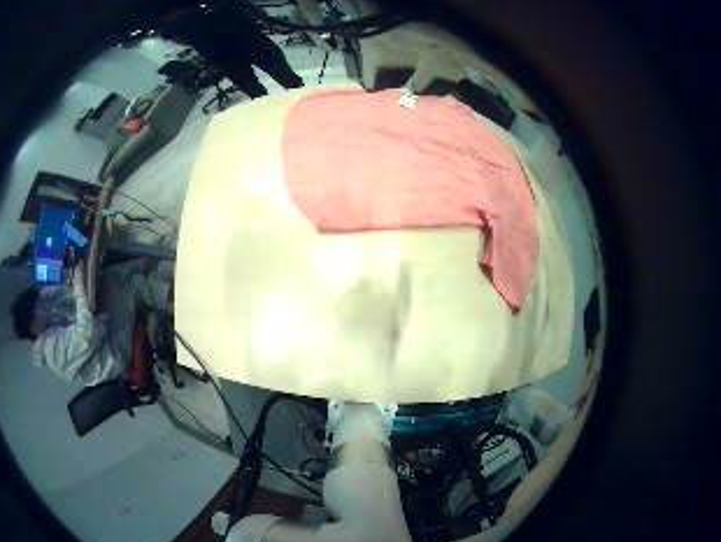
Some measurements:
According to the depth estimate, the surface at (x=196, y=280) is 0.25m from the camera.
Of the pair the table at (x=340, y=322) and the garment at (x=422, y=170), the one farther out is the garment.
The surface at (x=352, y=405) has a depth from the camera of 0.26m.
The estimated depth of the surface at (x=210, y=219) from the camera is 0.27m.
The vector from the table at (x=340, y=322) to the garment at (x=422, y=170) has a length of 0.31m.
